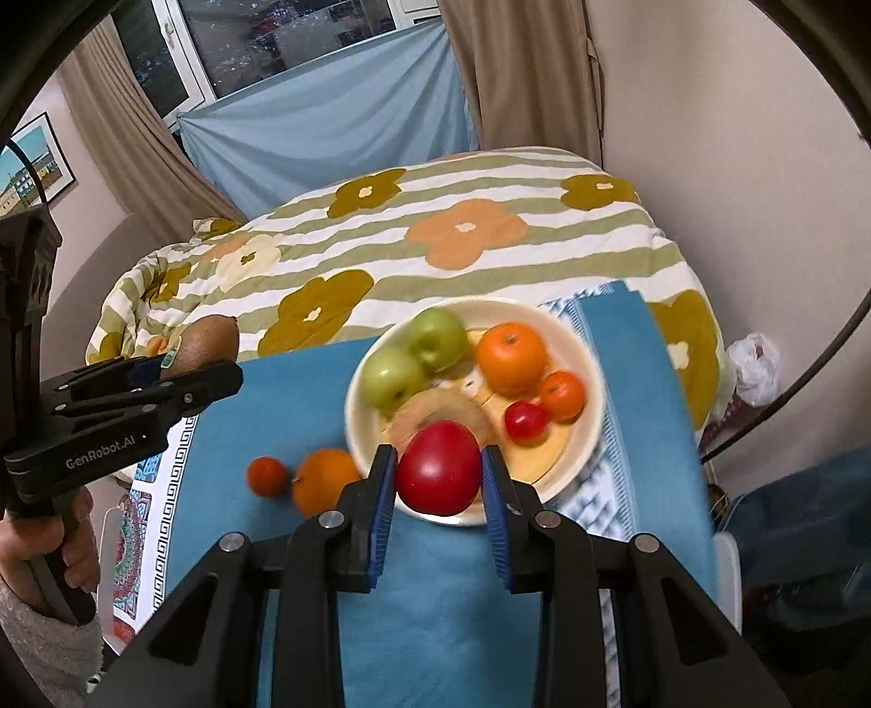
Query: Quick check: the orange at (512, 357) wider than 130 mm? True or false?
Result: false
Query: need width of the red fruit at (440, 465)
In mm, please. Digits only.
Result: 29
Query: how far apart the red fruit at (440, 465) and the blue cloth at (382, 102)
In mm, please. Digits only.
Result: 1500
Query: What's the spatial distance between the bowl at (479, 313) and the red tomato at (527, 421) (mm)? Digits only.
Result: 122
